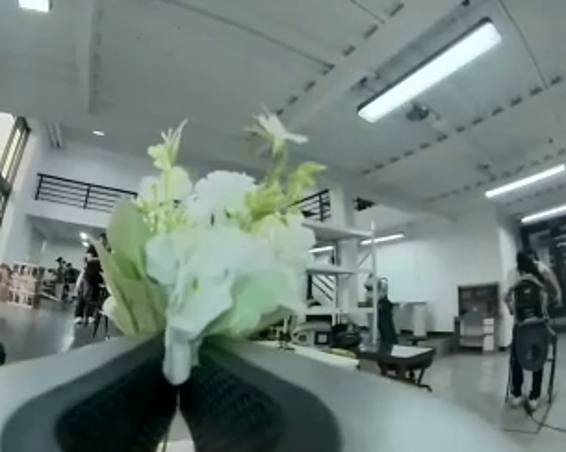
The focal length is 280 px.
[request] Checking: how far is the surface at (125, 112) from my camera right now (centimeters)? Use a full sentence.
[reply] From the lens, the surface at (125, 112) is about 246.8 cm away.
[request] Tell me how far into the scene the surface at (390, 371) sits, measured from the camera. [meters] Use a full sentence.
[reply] In this image, the depth of the surface at (390, 371) is roughly 3.008 m.
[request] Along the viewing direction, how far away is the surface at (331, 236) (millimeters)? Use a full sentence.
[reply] The depth of the surface at (331, 236) is 3589 mm.
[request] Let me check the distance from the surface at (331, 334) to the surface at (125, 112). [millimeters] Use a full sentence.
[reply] The surface at (331, 334) and the surface at (125, 112) are 3319 mm apart.
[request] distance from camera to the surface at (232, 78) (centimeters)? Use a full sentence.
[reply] The z-distance from the camera to the surface at (232, 78) is 229.7 cm.
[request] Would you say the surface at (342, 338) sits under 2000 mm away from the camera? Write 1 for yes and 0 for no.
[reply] 0
